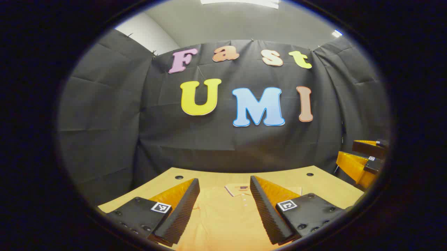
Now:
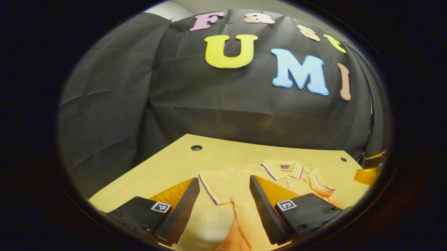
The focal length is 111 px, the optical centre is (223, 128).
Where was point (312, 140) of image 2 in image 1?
[274, 163]
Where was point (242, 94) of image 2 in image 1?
[210, 136]
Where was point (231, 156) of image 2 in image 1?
[203, 182]
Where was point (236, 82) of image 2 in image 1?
[204, 126]
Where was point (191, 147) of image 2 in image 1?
[175, 177]
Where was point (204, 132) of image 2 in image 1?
[184, 165]
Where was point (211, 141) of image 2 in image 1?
[190, 172]
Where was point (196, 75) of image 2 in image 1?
[175, 121]
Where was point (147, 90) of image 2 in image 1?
[137, 129]
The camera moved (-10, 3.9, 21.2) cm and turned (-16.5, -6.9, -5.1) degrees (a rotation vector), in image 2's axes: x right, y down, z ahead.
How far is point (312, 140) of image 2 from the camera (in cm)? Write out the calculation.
Same point in image 1: (274, 163)
Lens distortion: too large to triangulate
Depth ≈ 54.1 cm
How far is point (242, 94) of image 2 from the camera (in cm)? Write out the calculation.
Same point in image 1: (210, 136)
Lens distortion: too large to triangulate
Depth ≈ 58.0 cm
